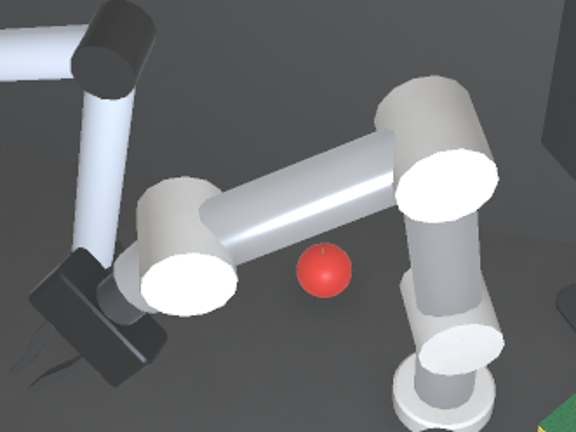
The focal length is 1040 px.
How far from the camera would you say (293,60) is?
155.4 centimetres

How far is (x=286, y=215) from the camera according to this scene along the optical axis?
960 millimetres

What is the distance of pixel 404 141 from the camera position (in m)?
0.943

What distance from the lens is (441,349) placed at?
1127 millimetres

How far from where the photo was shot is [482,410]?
1.241 metres

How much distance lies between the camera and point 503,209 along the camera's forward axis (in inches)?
65.13

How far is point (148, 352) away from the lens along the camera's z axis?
1.055m
